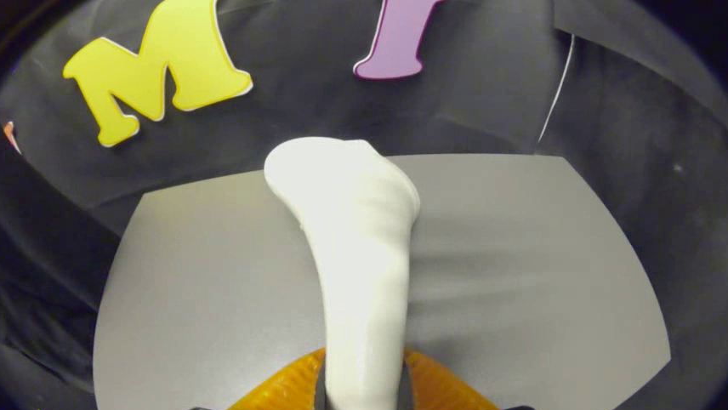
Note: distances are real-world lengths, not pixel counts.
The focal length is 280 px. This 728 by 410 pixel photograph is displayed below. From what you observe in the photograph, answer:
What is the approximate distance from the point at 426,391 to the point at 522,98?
2.048ft

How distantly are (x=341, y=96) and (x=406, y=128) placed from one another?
0.540ft

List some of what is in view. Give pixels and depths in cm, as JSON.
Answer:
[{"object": "grey tabletop", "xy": [537, 288], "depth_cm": 16.5}]

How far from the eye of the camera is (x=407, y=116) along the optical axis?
0.549m

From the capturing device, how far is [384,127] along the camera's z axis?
1.837 ft

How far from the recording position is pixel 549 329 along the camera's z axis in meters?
0.140

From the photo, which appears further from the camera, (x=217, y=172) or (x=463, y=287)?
(x=217, y=172)

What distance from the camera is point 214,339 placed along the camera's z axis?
14.4 cm

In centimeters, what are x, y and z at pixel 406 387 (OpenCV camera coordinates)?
(1.7, 8.1, 8.6)

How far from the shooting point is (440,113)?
0.547 m

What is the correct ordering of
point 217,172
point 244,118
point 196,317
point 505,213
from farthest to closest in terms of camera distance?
point 217,172 → point 244,118 → point 505,213 → point 196,317

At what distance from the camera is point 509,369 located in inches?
4.85

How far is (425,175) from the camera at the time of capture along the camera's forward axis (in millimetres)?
265

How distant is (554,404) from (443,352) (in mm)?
95

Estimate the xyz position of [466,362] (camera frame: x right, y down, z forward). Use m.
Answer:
(0.061, 0.103, 0.130)

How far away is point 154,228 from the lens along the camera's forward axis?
0.227 metres

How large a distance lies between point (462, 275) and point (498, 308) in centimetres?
3.7

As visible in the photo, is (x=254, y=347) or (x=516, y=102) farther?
(x=516, y=102)
